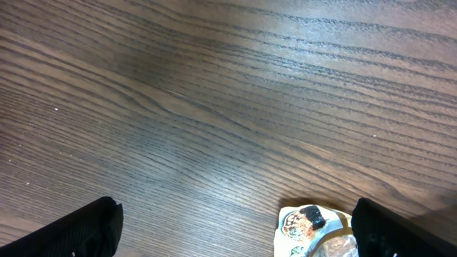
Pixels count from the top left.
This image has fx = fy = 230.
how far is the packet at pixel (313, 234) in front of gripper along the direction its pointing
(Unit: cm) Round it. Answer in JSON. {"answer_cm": 7}
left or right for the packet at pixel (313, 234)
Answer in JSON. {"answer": "right"}
